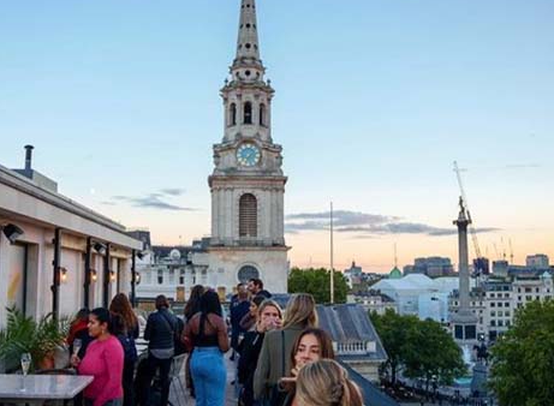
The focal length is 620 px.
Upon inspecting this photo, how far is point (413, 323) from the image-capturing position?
2737 inches

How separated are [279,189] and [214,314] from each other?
209ft

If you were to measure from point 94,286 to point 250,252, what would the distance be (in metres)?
51.0

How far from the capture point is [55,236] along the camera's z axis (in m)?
13.9

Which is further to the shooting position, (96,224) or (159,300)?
(96,224)

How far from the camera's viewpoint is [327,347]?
4.62m

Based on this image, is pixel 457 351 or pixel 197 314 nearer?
pixel 197 314

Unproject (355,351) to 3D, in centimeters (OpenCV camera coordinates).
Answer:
(488, 928, 3859)

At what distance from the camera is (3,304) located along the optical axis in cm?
1152

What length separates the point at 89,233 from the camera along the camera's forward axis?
52.4ft

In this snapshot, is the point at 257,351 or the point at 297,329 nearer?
the point at 297,329

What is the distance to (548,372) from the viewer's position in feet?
109

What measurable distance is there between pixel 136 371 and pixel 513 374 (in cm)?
3068

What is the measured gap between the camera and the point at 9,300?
39.8 feet

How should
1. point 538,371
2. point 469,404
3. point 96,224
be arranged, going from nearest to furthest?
point 96,224 → point 538,371 → point 469,404

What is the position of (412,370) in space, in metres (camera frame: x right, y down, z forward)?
(14.85, 18.34, 67.47)

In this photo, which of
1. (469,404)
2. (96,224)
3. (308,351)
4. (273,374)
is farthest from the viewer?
(469,404)

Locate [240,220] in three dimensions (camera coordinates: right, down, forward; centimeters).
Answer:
(-414, 201, 7119)

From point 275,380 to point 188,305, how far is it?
15.4ft

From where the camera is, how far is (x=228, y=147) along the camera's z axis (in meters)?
71.7

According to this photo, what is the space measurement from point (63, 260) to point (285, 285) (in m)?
55.2

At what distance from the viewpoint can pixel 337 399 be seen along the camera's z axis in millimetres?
2922

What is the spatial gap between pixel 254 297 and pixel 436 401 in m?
59.4
